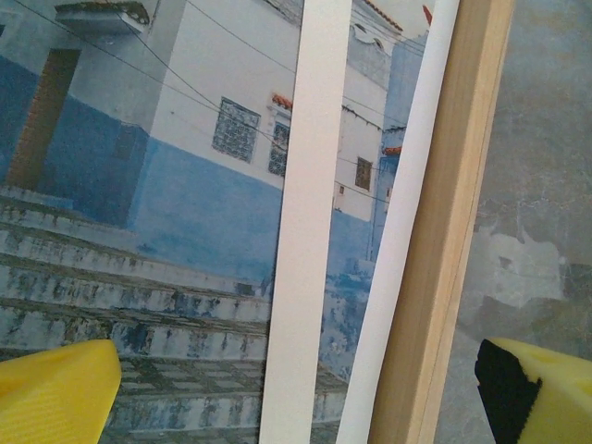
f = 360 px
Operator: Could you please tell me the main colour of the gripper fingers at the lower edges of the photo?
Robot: The gripper fingers are mainly yellow.
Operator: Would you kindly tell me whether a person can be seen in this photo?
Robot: No, there is no person to be seen in this photo.
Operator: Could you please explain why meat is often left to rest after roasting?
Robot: Resting lets the juices settle back through the meat, so less is lost when it is carved.
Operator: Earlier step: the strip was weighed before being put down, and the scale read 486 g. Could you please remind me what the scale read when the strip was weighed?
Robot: It read 486 g.
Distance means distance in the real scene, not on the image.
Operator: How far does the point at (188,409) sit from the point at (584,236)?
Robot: about 0.328 meters
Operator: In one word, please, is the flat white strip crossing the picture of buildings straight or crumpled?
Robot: Straight
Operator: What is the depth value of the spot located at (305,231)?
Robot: about 0.156 meters
